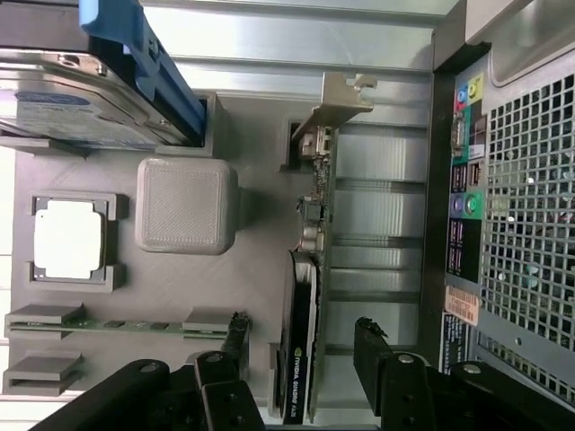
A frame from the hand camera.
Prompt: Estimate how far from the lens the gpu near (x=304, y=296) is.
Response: 17.1 centimeters

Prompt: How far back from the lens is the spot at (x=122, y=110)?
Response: 13.8 centimeters

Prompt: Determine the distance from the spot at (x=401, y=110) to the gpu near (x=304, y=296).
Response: 15.9 centimeters

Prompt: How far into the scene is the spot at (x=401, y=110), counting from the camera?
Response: 25.3 centimeters

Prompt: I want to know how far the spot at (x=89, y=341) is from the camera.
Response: 24.2 centimeters

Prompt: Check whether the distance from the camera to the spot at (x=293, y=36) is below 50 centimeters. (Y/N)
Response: Y

